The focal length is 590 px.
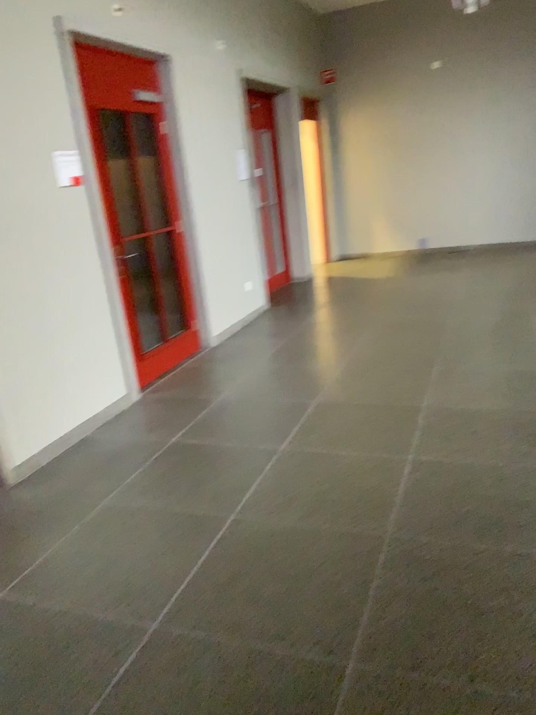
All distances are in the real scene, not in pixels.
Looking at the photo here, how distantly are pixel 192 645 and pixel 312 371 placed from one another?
8.93 feet

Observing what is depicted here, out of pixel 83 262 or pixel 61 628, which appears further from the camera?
pixel 83 262

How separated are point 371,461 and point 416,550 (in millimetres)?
769

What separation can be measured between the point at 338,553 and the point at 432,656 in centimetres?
60

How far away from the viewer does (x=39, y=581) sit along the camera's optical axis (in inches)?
92.3

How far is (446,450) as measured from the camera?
3051 mm

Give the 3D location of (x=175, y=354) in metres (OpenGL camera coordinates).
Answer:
(-0.76, -0.04, -4.93)

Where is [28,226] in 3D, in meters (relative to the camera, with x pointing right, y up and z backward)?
(-1.36, 0.70, -3.37)

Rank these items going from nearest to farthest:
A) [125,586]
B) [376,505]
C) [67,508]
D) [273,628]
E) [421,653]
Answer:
[421,653], [273,628], [125,586], [376,505], [67,508]

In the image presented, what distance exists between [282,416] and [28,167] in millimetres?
2086

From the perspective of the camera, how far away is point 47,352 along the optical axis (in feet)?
11.5

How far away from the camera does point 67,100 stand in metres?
3.65

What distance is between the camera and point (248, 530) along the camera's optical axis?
2535 millimetres

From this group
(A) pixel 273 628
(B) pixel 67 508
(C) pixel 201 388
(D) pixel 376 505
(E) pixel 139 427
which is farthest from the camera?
(C) pixel 201 388

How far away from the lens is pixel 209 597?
7.05ft

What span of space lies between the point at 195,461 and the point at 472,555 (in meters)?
1.55

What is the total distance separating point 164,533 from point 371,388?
1.91 meters

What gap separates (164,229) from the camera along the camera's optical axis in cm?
495

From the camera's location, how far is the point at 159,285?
486 centimetres

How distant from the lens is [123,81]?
438cm

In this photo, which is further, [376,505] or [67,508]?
[67,508]

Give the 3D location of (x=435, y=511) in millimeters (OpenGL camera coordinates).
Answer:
(720, -688, -2525)
